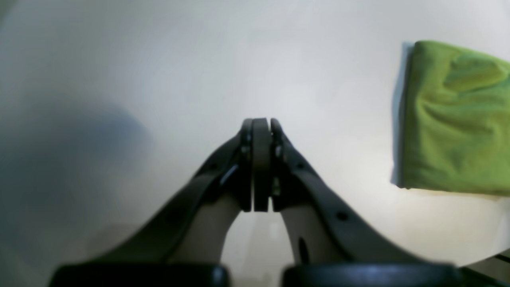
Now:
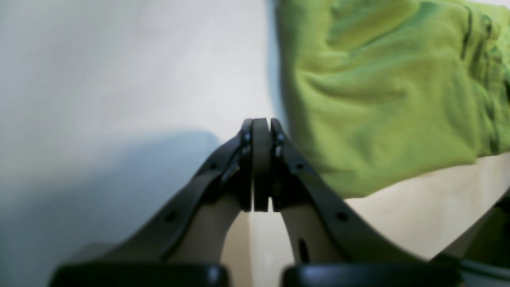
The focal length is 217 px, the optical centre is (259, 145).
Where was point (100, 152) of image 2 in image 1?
[291, 122]
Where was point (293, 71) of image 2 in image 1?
[415, 98]
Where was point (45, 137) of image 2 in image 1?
[268, 108]
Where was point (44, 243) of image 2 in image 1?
hidden
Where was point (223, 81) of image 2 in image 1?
[365, 96]
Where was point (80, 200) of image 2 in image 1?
hidden
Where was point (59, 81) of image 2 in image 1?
[280, 80]
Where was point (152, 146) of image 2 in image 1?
[317, 126]
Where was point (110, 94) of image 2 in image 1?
[302, 92]
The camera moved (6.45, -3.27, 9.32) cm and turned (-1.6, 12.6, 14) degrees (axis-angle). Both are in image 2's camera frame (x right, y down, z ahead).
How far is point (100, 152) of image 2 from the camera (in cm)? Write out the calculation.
Match in image 1: (291, 122)
Lens distortion: small
Without the rotation = (291, 122) rotated by (1.6, -12.6, -14) degrees = (236, 115)
Shift in x = 236 - 100 = 136 px
Pixels from centre = 236 - 259 = -23 px
Depth = (focal length * move right - pixels from centre * move ahead) / shift = (217 * 6.45 - (-23) * 9.32) / 136 = (1399.65 - (-214.36)) / 136 = 1614.01 / 136 = 11.9 cm
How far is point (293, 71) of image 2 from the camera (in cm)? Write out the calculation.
Match in image 1: (415, 98)
Lens distortion: small
Without the rotation = (415, 98) rotated by (1.6, -12.6, -14) degrees = (339, 70)
Shift in x = 339 - 293 = 46 px
Pixels from centre = 339 - 259 = 80 px
Depth = (focal length * move right - pixels from centre * move ahead) / shift = (217 * 6.45 - 80 * 9.32) / 46 = (1399.65 - 745.6) / 46 = 654.05 / 46 = 14.2 cm
